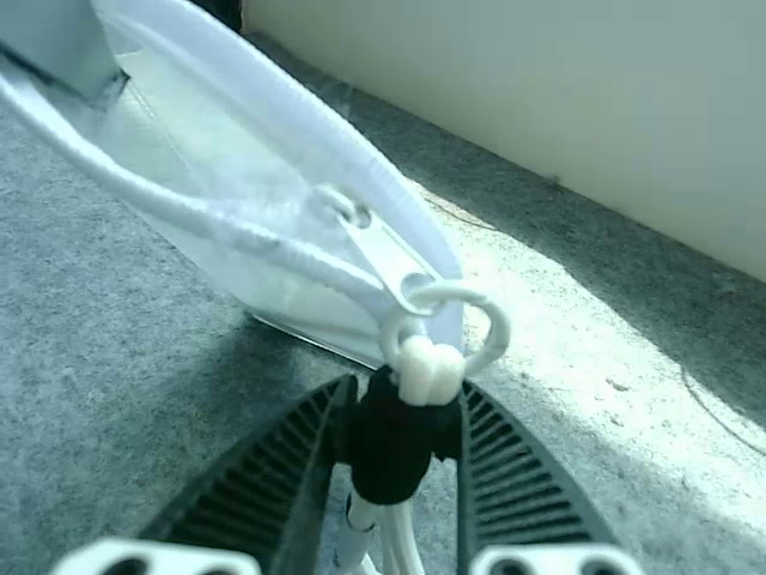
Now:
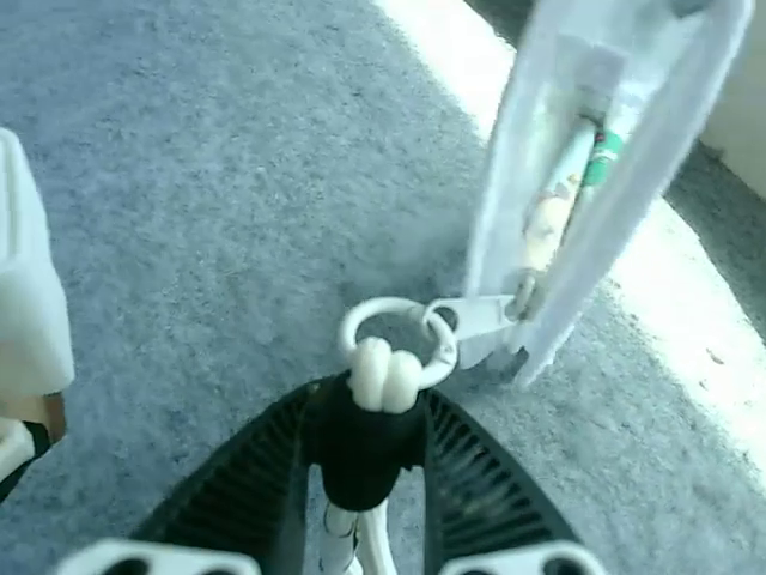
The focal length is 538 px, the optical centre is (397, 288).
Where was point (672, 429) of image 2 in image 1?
[599, 488]
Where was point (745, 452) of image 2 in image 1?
[682, 479]
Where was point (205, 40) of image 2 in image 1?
out of view
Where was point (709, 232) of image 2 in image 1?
[570, 258]
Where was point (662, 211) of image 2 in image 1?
[521, 253]
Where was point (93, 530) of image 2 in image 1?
out of view
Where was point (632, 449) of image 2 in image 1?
hidden
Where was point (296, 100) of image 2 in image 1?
[105, 276]
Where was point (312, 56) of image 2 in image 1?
[119, 224]
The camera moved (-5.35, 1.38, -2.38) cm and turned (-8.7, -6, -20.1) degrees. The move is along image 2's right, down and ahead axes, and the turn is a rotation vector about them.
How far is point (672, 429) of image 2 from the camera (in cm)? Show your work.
Match in image 1: (599, 488)
Lens distortion: small
Without the rotation = (599, 488) rotated by (8.7, 6, 20.1) degrees = (585, 471)
Shift in x = 585 − 672 = -87 px
Pixels from centre = 585 − 397 = 188 px
Depth = (focal length × move right − pixels from centre × move ahead) / shift = (538 × (-5.35) − 188 × (-2.38)) / (-87) = (-2878.3 − (-447.44)) / (-87) = -2430.86 / (-87) = 27.9 cm
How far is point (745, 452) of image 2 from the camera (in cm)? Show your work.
Match in image 1: (682, 479)
Lens distortion: small
Without the rotation = (682, 479) rotated by (8.7, 6, 20.1) degrees = (668, 495)
Shift in x = 668 − 745 = -77 px
Pixels from centre = 668 − 397 = 271 px
Depth = (focal length × move right − pixels from centre × move ahead) / shift = (538 × (-5.35) − 271 × (-2.38)) / (-77) = (-2878.3 − (-644.98)) / (-77) = -2233.32 / (-77) = 29.0 cm
